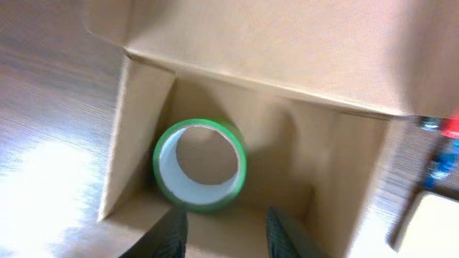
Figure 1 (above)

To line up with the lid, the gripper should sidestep right.
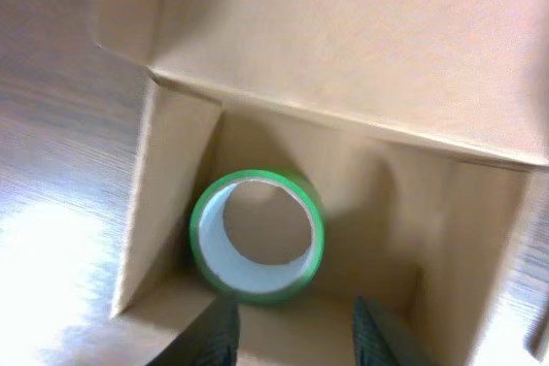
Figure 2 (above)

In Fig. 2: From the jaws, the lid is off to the right as seen in the photo.
